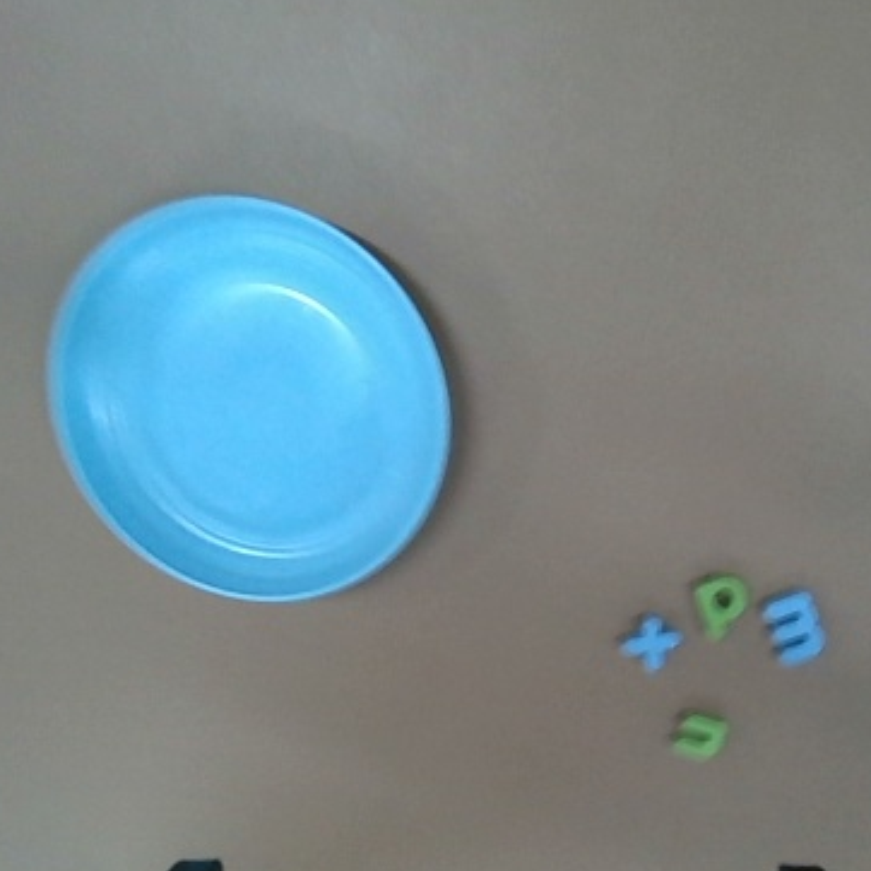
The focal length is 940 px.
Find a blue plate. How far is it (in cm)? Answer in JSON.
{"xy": [249, 398], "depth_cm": 47.6}
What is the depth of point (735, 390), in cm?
46.7
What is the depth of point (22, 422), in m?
0.492
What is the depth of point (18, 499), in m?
0.505
